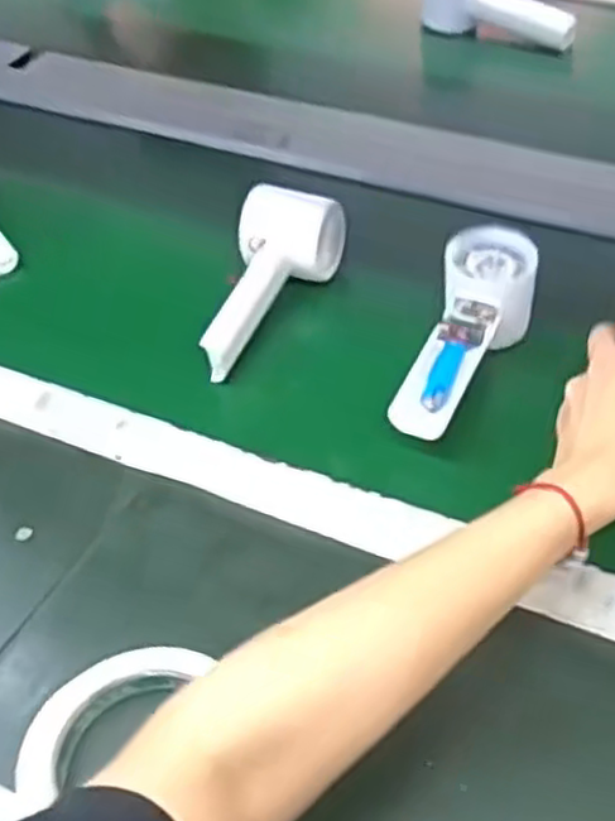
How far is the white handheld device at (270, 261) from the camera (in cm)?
59.3
